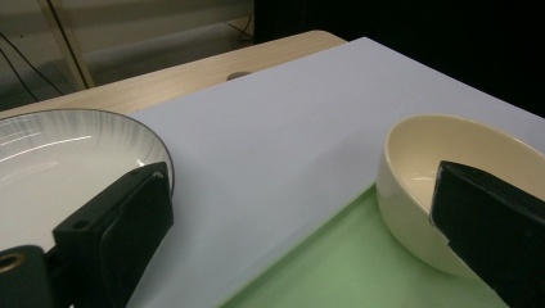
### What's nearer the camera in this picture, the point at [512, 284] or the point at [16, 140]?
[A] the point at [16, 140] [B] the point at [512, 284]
B

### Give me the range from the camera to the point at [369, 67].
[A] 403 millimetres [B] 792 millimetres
A

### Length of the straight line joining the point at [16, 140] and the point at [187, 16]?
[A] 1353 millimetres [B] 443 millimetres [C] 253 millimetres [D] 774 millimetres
A

